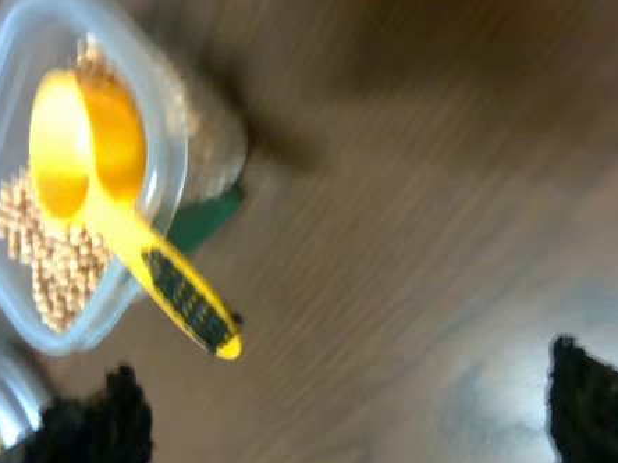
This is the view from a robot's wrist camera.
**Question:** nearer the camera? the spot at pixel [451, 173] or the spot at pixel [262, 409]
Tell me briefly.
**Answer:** Looks like the spot at pixel [451, 173].

